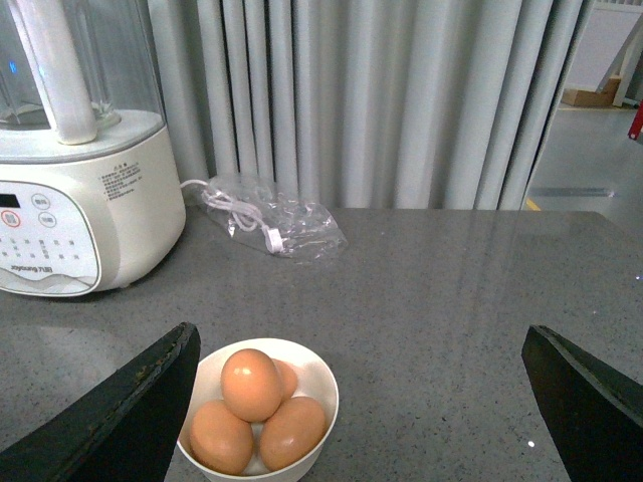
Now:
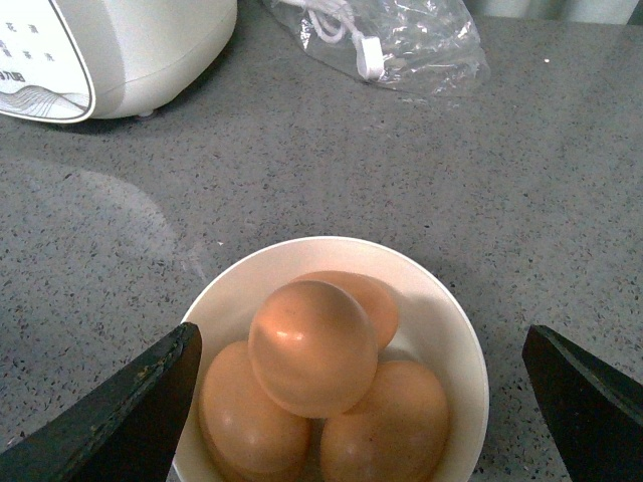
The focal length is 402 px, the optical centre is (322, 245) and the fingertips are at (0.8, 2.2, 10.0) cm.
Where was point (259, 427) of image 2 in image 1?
[226, 435]
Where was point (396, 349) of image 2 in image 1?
[297, 396]
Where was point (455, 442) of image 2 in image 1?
[326, 432]
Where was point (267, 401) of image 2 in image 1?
[230, 418]
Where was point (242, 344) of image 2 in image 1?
[213, 401]
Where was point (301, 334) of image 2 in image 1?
[246, 370]
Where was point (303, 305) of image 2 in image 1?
[246, 358]
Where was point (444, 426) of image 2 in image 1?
[322, 424]
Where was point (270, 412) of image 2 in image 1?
[232, 424]
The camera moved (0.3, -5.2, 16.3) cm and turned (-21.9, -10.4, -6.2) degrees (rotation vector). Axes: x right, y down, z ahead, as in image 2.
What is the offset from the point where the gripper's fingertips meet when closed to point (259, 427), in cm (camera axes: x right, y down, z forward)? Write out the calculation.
Same point in image 1: (226, 435)
Lens distortion: small
Corrected for the turn = (226, 435) rotated by (21.9, 10.4, 6.2) degrees = (297, 260)
Parallax in y = 260 - 427 = -167 px
Pixels from centre = 260 - 245 = 15 px
Depth = (focal length · move down - pixels from centre · move ahead) / parallax = (402 · (-5.2) - 15 · 16.3) / (-167) = (-2090.4 - 244.5) / (-167) = -2334.9 / (-167) = 14.0 cm
Right of the camera = (x - centre x) · depth / focal length = (259 - 322) · 14.0 / 402 = -2.2 cm
Down from the camera = (y - centre y) · depth / focal length = (427 - 245) · 14.0 / 402 = 6.3 cm
From the fingertips = (right, down, depth) - fingertips = (-2.2, 6.3, 14.0) - (0.8, 2.2, 10.0) = (-3.0, 4.1, 4.0) cm
Between the fingers? no
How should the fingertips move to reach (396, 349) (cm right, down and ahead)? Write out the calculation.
Same point in image 1: (297, 396)
Lens distortion: small
Corrected for the turn = (297, 396) rotated by (21.9, 10.4, 6.2) degrees = (363, 236)
Parallax in y = 236 - 349 = -113 px
Pixels from centre = 236 - 245 = -9 px
Depth = (focal length · move down - pixels from centre · move ahead) / parallax = (402 · (-5.2) - (-9) · 16.3) / (-113) = (-2090.4 - (-146.7)) / (-113) = -1943.7 / (-113) = 17.2 cm
Right of the camera = (x - centre x) · depth / focal length = (396 - 322) · 17.2 / 402 = 3.2 cm
Down from the camera = (y - centre y) · depth / focal length = (349 - 245) · 17.2 / 402 = 4.4 cm
From the fingertips = (right, down, depth) - fingertips = (3.2, 4.4, 17.2) - (0.8, 2.2, 10.0) = (2.4, 2.2, 7.2) cm
Between the fingers? no
